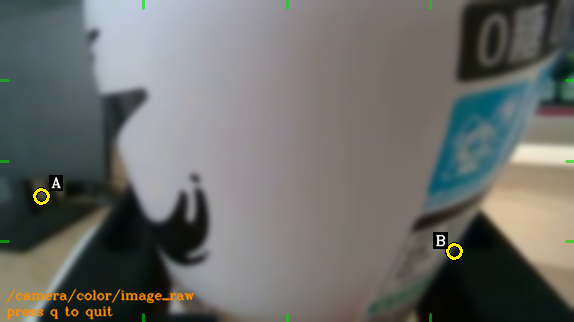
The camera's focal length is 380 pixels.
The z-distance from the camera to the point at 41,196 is 0.723 meters.
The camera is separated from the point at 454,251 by 0.082 meters.
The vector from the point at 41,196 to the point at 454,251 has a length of 0.824 meters.
